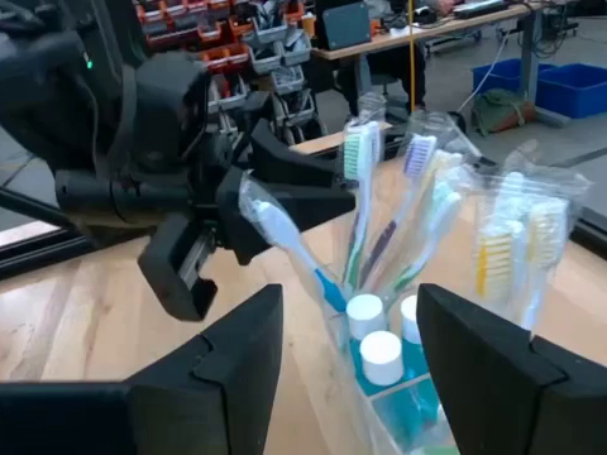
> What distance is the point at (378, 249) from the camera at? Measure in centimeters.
about 30.1 cm
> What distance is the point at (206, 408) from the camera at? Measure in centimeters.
about 5.2 cm
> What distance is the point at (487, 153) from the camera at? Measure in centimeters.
about 244.3 cm
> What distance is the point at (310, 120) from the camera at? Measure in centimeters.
about 225.6 cm
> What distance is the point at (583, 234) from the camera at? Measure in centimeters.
about 39.0 cm
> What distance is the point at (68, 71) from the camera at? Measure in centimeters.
about 20.6 cm
